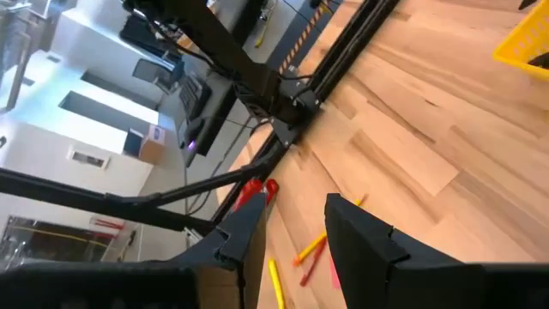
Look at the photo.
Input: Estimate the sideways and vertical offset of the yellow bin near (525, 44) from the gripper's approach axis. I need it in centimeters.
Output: right 25.0 cm, up 6.4 cm
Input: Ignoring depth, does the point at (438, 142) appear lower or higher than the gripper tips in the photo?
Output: higher
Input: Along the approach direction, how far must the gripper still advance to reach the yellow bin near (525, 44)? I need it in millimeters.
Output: 211 mm
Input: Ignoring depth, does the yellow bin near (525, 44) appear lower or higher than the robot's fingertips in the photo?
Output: higher
